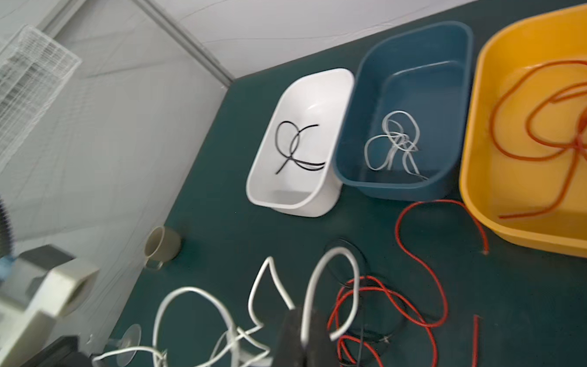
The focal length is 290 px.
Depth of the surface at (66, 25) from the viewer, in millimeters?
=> approximately 625 mm
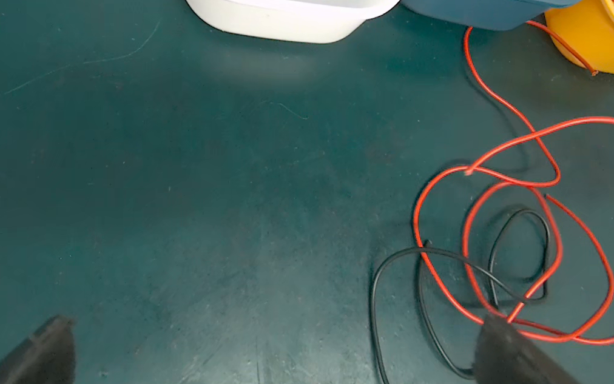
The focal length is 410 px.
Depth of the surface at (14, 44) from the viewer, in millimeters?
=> approximately 235 mm
